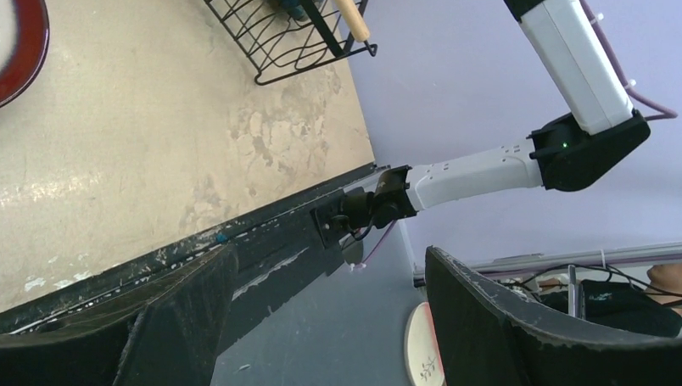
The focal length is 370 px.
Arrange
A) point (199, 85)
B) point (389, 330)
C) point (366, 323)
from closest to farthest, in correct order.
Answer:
point (199, 85)
point (366, 323)
point (389, 330)

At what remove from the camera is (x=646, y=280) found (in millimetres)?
1155

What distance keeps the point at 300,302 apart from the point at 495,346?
47.8 cm

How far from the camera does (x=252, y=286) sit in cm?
45.7

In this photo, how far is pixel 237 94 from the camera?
51.3cm

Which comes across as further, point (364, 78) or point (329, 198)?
point (364, 78)

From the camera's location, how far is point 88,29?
1.148 feet

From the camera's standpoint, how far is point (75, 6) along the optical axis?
1.132ft

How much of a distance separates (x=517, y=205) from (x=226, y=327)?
0.678 m

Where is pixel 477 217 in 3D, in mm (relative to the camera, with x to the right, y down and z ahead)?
(326, 59, 867)

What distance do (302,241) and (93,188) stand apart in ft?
0.980

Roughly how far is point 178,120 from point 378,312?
1.700 ft

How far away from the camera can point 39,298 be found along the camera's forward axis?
28.0 cm

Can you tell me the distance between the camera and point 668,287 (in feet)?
3.700

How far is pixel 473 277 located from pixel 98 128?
14.31 inches

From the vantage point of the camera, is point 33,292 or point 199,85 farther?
point 199,85

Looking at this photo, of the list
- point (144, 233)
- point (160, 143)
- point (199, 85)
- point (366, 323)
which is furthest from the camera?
point (366, 323)

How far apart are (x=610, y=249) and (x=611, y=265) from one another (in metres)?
0.034

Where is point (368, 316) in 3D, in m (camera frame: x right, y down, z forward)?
(0.052, 0.234, 0.691)

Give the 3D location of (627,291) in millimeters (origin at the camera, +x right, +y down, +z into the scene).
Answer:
(957, 329, 1191)

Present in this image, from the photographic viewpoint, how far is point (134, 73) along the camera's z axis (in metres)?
0.383

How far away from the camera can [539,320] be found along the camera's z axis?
0.073 metres
